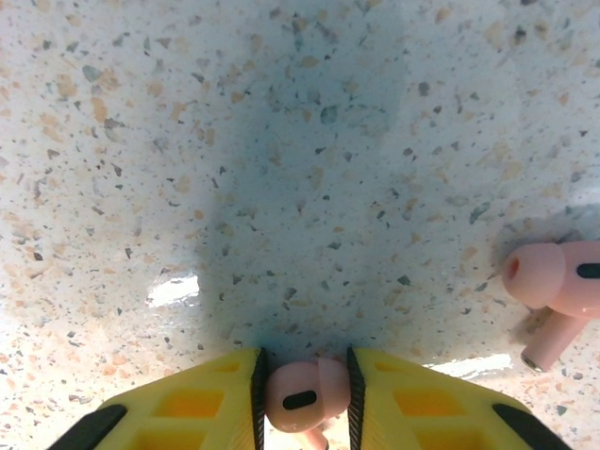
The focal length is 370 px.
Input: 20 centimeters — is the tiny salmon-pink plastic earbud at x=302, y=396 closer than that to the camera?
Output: Yes.
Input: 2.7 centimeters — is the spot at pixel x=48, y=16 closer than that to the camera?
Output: No.
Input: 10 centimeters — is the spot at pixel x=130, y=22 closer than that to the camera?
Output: Yes.
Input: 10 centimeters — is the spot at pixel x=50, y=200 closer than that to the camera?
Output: Yes.
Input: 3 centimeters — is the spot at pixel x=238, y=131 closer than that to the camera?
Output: No.
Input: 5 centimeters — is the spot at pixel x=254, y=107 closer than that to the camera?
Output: No.
